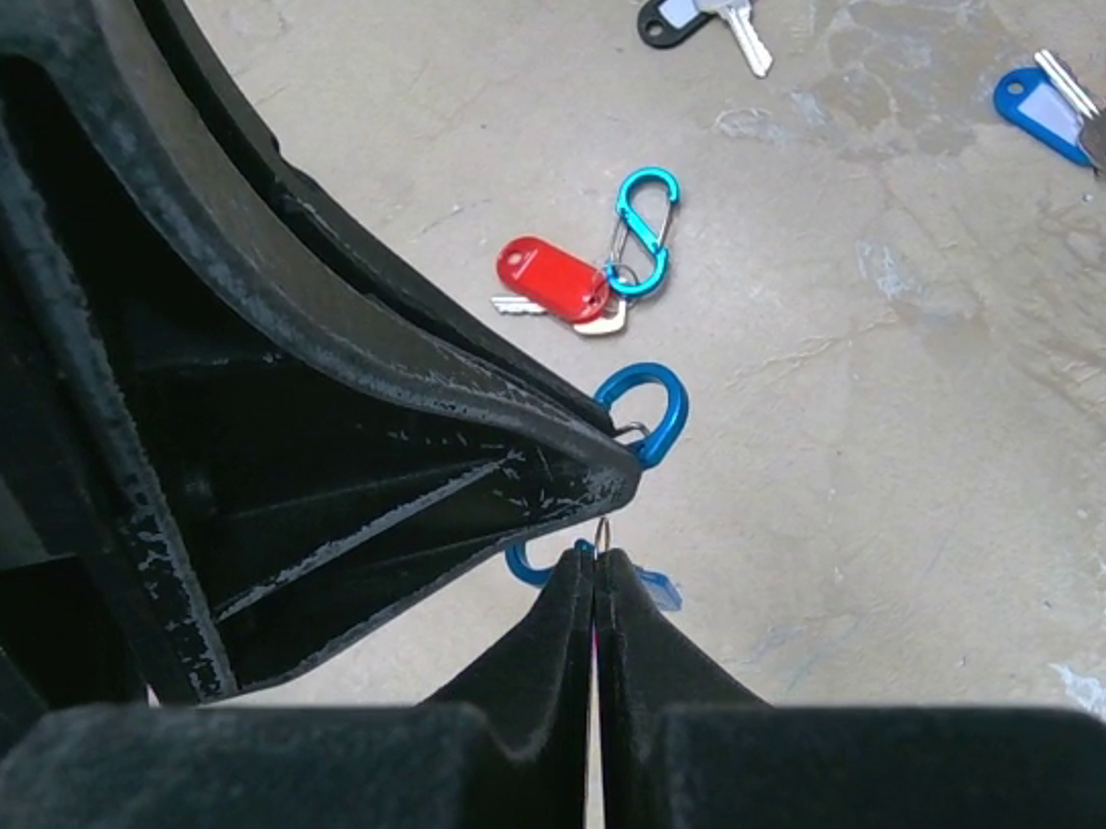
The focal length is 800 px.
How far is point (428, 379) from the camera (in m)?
0.10
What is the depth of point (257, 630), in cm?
12.1
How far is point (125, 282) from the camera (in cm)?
7.6
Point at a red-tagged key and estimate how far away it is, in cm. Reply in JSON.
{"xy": [534, 269], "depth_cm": 30.2}
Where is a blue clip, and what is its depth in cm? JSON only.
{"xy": [652, 174], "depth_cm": 29.9}
